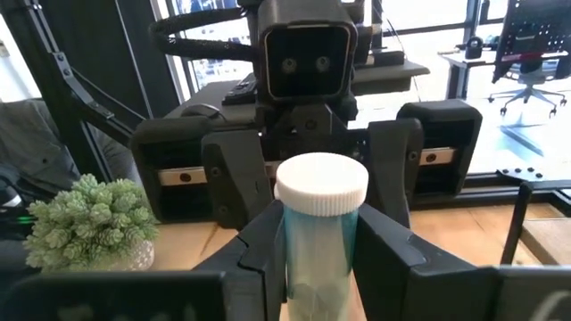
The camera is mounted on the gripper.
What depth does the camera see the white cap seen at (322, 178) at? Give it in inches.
3
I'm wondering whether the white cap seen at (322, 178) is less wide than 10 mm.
No.
